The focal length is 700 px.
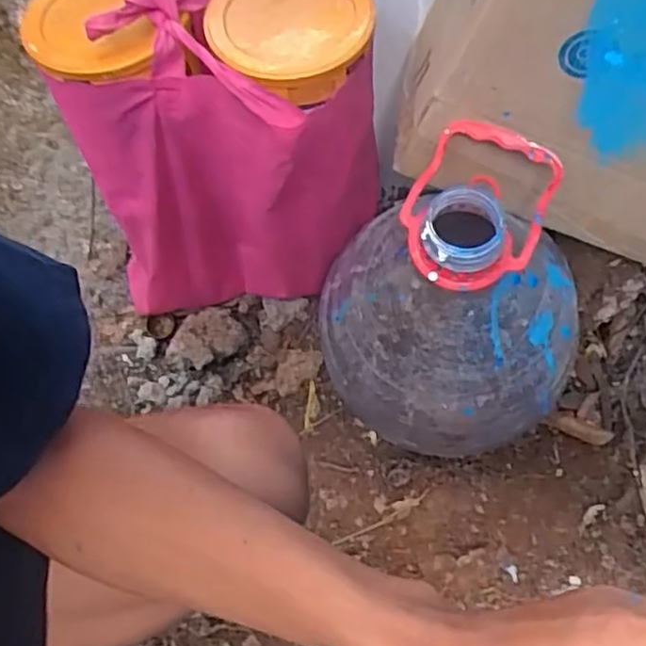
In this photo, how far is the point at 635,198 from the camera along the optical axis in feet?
1.815

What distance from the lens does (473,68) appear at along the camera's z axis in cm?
49.4

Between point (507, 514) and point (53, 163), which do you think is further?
point (53, 163)

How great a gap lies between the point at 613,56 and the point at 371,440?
429mm

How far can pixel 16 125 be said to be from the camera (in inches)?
37.01

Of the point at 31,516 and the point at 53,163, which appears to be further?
the point at 53,163

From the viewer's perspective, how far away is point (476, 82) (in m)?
0.500

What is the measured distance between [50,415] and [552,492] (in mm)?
506

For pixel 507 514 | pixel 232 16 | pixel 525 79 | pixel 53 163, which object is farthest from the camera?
pixel 53 163

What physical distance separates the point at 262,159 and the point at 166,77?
0.308 ft

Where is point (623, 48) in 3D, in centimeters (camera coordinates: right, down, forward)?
(20.1, -18.4, 45.1)

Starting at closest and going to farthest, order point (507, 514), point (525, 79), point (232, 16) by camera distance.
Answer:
1. point (525, 79)
2. point (232, 16)
3. point (507, 514)

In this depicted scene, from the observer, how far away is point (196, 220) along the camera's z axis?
676mm

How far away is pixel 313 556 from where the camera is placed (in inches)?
12.51

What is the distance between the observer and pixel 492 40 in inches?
18.49

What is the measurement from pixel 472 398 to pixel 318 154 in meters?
0.245

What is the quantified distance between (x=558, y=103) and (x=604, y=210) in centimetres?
11.9

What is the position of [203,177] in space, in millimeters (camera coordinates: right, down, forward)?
(-106, -130, 626)

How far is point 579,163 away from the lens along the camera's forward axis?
21.01 inches

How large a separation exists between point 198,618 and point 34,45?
511mm

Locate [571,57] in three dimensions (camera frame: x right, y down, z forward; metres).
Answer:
(0.170, -0.181, 0.463)

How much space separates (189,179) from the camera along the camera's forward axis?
0.627 meters

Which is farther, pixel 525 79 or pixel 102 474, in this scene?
pixel 525 79
